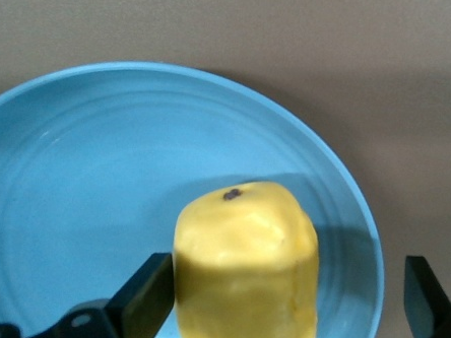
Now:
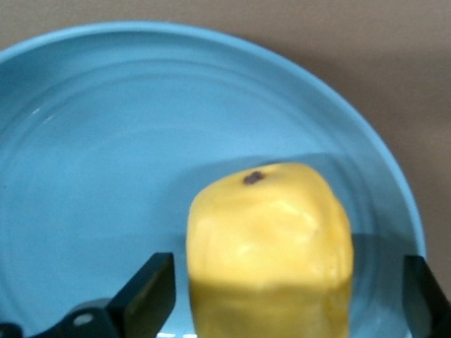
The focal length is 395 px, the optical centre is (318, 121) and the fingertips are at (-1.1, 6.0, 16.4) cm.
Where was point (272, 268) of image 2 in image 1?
[244, 272]
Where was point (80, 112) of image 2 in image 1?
[84, 134]
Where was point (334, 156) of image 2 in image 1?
[305, 176]
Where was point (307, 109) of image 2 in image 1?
[282, 135]
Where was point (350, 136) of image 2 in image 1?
[319, 160]
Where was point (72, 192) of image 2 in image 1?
[74, 203]
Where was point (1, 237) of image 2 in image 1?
[7, 241]
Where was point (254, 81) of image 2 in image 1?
[235, 111]
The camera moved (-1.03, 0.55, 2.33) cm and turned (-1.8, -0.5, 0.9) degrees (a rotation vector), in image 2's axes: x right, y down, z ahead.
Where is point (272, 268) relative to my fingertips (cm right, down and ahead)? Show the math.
In image 1: (244, 272)
Lens distortion: small
With the camera's turn undone = (244, 272) rotated by (1.8, 0.5, -0.9) degrees = (251, 259)
Parallax in x = 251 - 272 = -21 px
Pixels from centre = 251 - 318 = -67 px
Depth = (focal length * move right - pixels from centre * move ahead) / parallax = (395 * (-1.03) - (-67) * 2.33) / (-21) = (-406.85 - (-156.11)) / (-21) = -250.74 / (-21) = 11.9 cm
Right of the camera = (x - centre x) * depth / focal length = (272 - 318) * 11.9 / 395 = -1.4 cm
Down from the camera = (y - centre y) * depth / focal length = (268 - 121) * 11.9 / 395 = 4.4 cm
From the fingertips = (right, down, depth) - fingertips = (-1.4, 4.4, 11.9) - (-1.1, 6.0, 16.4) = (-0.3, -1.6, -4.5) cm
Between the fingers? no
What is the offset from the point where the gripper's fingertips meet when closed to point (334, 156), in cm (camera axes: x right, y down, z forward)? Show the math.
In image 1: (305, 176)
Lens distortion: small
With the camera's turn undone = (305, 176) rotated by (1.8, 0.5, -0.9) degrees = (309, 164)
Parallax in x = 309 - 334 = -25 px
Pixels from centre = 309 - 318 = -9 px
Depth = (focal length * move right - pixels from centre * move ahead) / parallax = (395 * (-1.03) - (-9) * 2.33) / (-25) = (-406.85 - (-20.97)) / (-25) = -385.88 / (-25) = 15.4 cm
Right of the camera = (x - centre x) * depth / focal length = (334 - 318) * 15.4 / 395 = 0.6 cm
Down from the camera = (y - centre y) * depth / focal length = (156 - 121) * 15.4 / 395 = 1.4 cm
From the fingertips = (right, down, depth) - fingertips = (0.6, 1.4, 15.4) - (-1.1, 6.0, 16.4) = (1.7, -4.6, -1.0) cm
Between the fingers? no
